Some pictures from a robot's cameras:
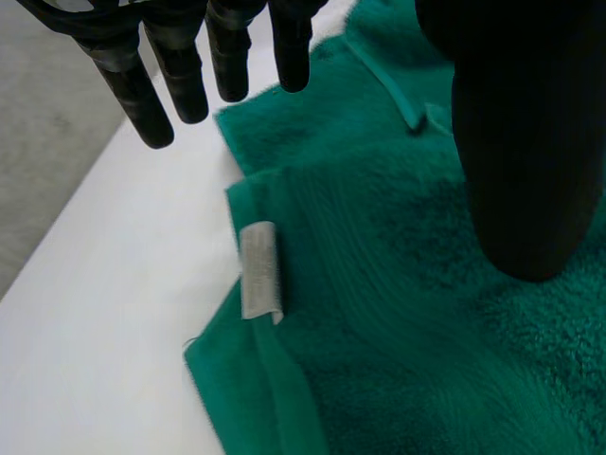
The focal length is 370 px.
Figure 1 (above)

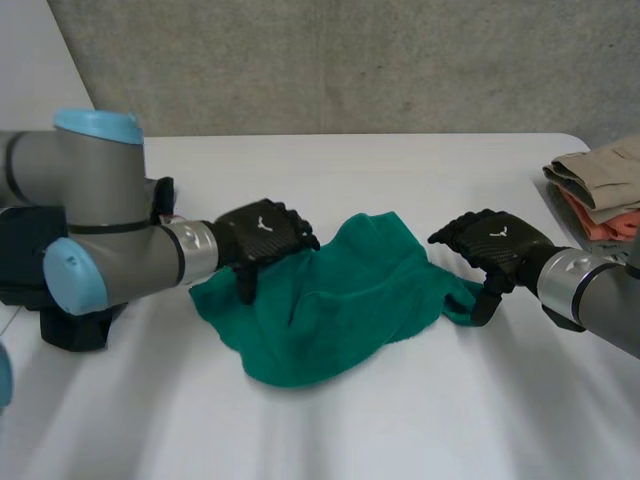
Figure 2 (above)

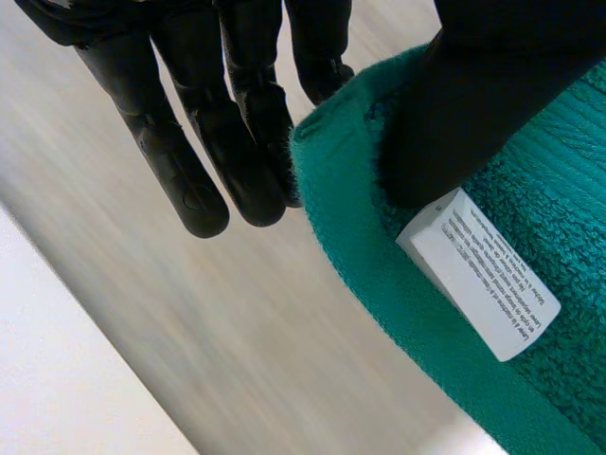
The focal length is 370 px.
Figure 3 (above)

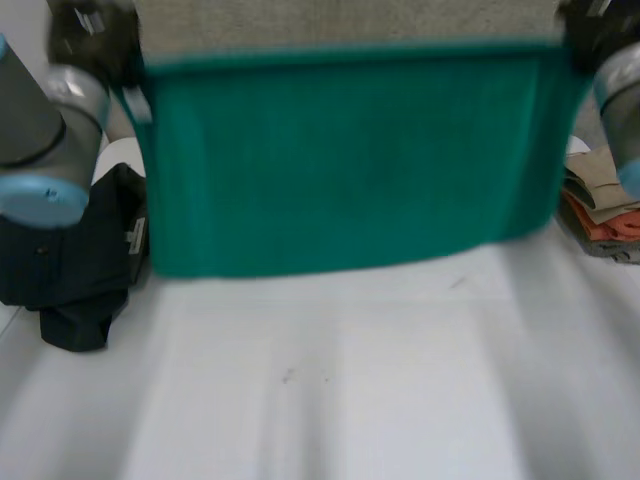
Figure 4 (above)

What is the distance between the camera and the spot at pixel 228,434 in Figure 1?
197 mm
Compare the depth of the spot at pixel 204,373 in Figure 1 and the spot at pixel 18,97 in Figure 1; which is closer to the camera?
The spot at pixel 204,373 in Figure 1
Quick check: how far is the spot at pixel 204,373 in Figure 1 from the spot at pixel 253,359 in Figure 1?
34 mm
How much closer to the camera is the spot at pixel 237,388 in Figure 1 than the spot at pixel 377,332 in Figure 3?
308 mm
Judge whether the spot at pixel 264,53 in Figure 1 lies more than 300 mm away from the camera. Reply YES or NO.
YES
